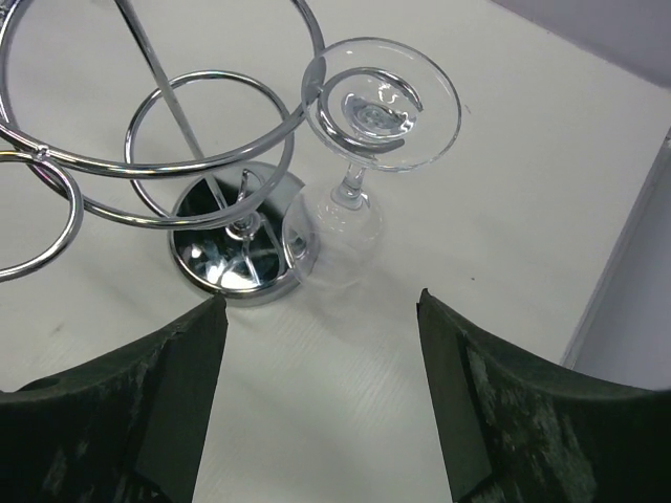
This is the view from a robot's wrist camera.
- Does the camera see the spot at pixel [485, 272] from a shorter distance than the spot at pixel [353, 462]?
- No.
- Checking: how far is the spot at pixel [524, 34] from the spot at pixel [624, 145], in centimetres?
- About 18.7 cm apart.
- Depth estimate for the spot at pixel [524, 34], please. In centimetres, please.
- It's roughly 51.8 cm from the lens.
